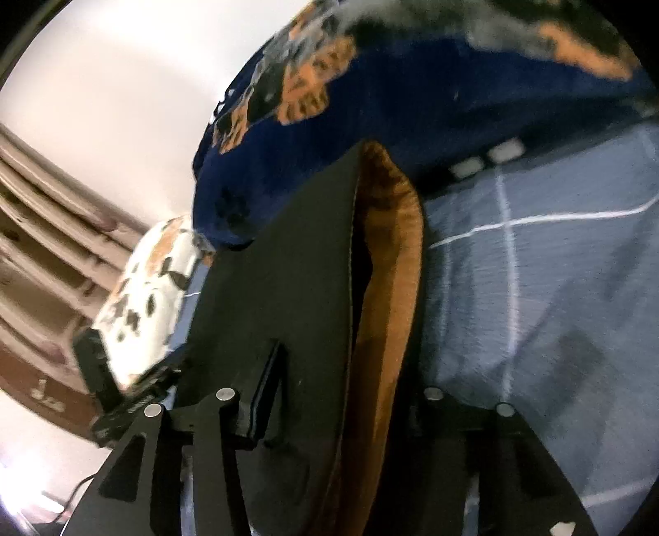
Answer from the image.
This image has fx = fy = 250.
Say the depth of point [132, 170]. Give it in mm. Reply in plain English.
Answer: Maybe 505 mm.
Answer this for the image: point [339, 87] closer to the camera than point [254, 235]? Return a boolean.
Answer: True
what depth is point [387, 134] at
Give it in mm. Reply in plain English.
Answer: It's about 122 mm away.
